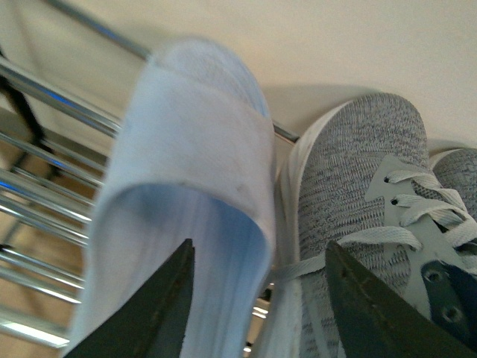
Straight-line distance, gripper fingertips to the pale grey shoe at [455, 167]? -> approx. 0.200 m
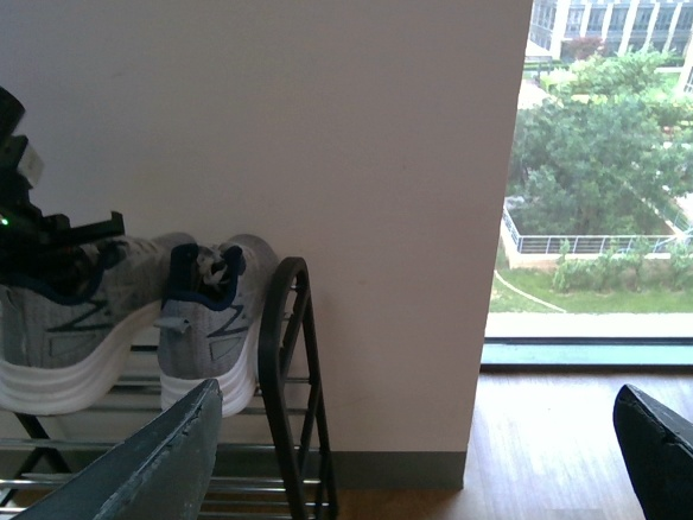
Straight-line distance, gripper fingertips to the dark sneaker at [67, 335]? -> approx. 0.341 m
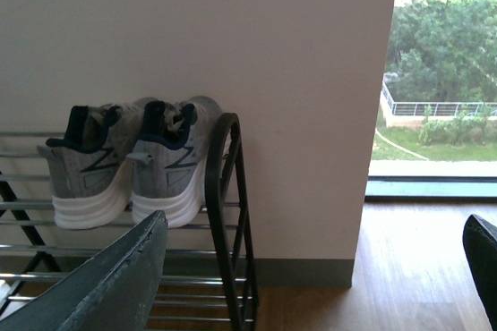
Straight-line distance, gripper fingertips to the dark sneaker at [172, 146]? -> approx. 0.343 m
